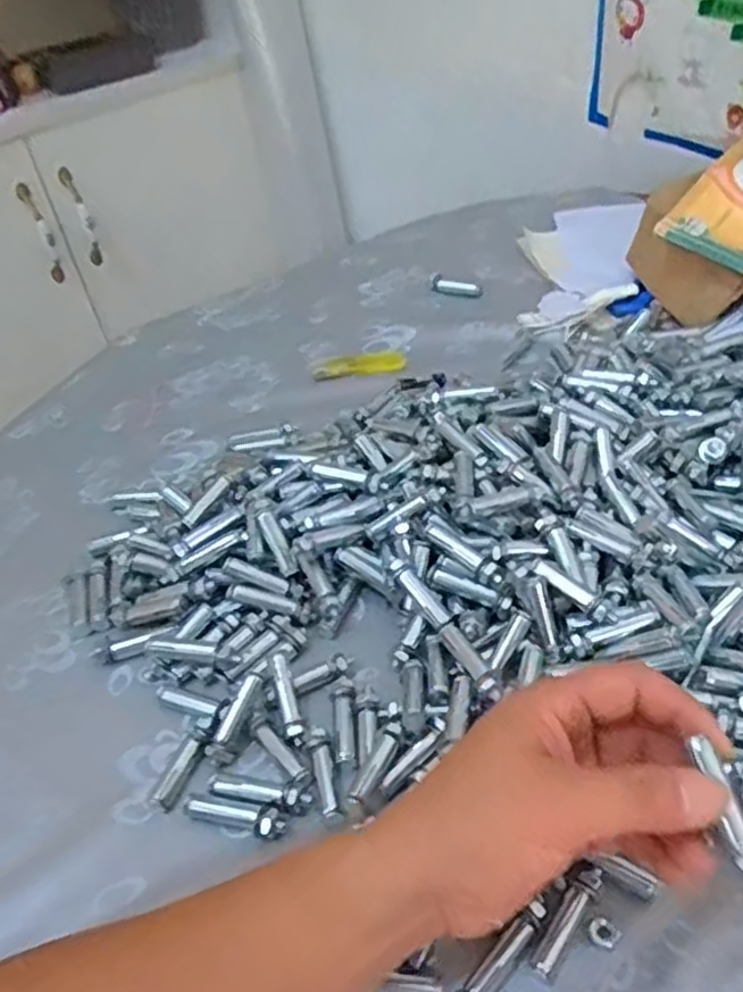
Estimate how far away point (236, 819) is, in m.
0.40
